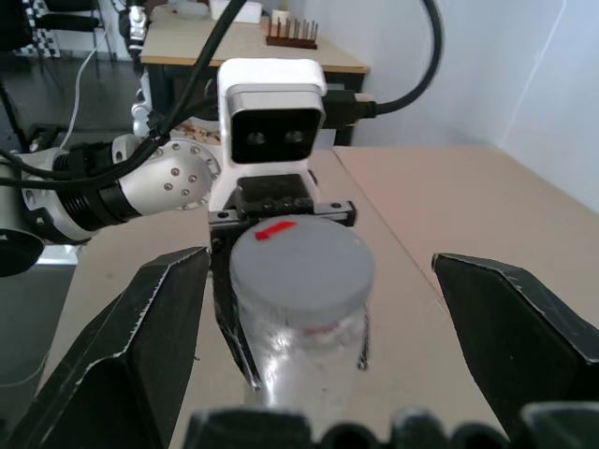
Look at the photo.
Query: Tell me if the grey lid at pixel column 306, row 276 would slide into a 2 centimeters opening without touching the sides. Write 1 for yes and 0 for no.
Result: 0
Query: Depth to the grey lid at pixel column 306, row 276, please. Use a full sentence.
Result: Looking through the camera, the grey lid at pixel column 306, row 276 is about 116 millimeters away.
